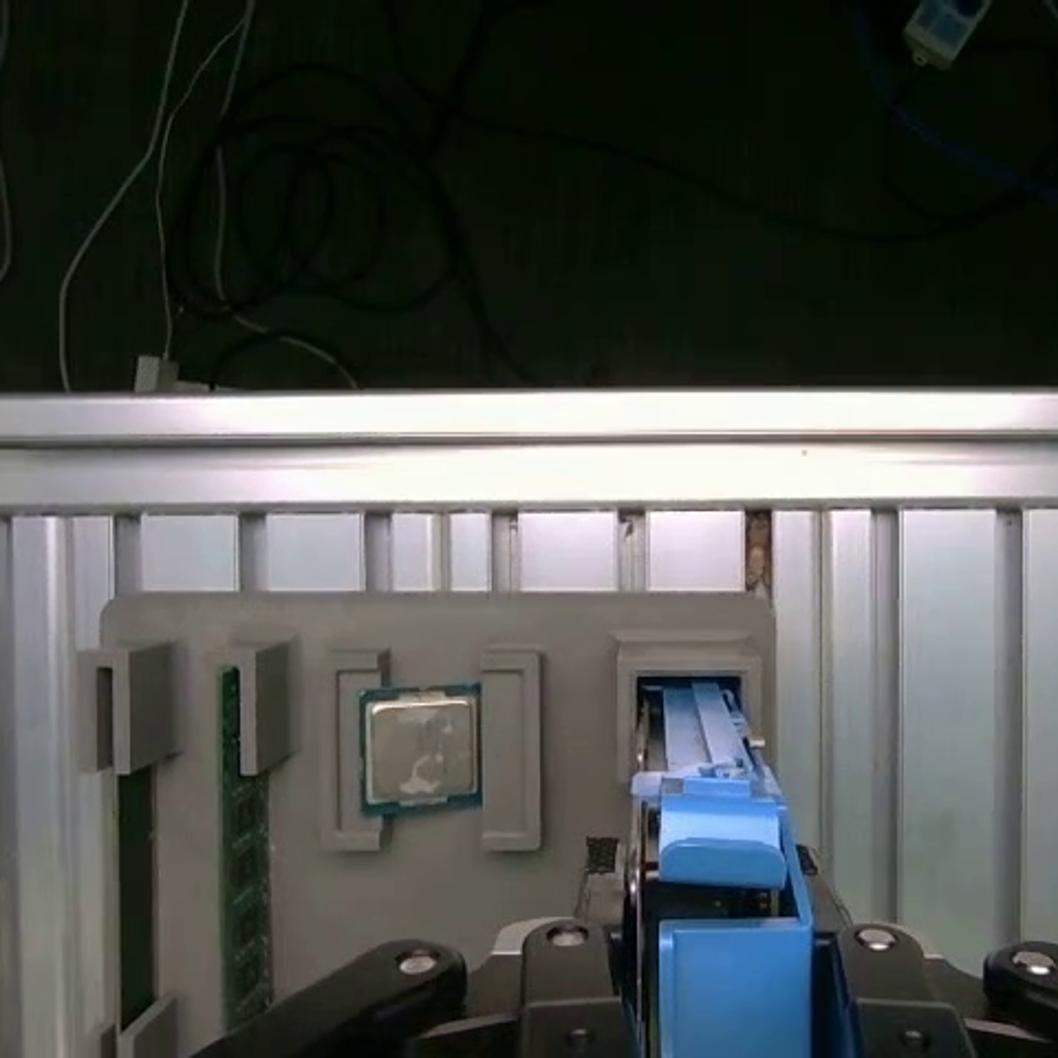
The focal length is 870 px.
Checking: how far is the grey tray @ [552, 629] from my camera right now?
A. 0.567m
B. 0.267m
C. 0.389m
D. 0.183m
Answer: B. 0.267m
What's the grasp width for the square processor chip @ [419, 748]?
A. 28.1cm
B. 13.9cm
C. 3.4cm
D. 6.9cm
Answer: C. 3.4cm
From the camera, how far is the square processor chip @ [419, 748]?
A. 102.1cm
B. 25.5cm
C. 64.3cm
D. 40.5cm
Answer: B. 25.5cm
